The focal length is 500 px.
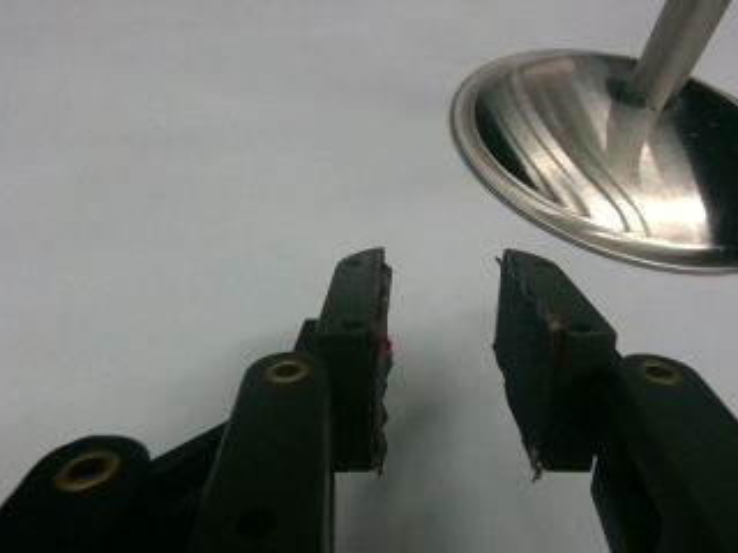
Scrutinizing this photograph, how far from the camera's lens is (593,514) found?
0.357 ft

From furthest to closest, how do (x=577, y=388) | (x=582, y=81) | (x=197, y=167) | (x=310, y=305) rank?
(x=582, y=81)
(x=197, y=167)
(x=310, y=305)
(x=577, y=388)

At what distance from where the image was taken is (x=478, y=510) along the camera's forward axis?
108mm

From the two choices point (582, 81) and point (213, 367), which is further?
point (582, 81)

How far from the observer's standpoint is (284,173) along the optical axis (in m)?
0.178

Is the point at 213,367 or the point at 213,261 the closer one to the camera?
the point at 213,367

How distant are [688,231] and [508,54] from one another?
133 millimetres

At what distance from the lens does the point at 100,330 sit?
13.4cm

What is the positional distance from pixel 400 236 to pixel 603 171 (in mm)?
80

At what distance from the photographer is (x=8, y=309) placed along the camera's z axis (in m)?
0.137

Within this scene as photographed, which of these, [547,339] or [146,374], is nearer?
[547,339]

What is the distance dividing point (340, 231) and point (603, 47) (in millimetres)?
200

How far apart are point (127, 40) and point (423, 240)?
0.178m

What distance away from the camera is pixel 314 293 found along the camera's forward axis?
14.5 centimetres

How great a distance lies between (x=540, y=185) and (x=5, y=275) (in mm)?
167

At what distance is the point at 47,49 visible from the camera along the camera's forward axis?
0.227 metres

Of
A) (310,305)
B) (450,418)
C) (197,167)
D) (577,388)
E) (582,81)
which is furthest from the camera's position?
(582,81)

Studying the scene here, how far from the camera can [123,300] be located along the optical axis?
0.141m

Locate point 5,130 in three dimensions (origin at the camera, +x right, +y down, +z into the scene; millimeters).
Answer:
(-131, -53, 187)

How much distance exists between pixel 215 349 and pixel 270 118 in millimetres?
106

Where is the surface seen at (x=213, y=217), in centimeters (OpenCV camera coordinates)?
(-4.9, -1.9, 16.3)

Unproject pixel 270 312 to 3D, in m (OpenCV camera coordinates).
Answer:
(-0.027, 0.010, 0.140)

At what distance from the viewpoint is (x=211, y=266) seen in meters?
0.150
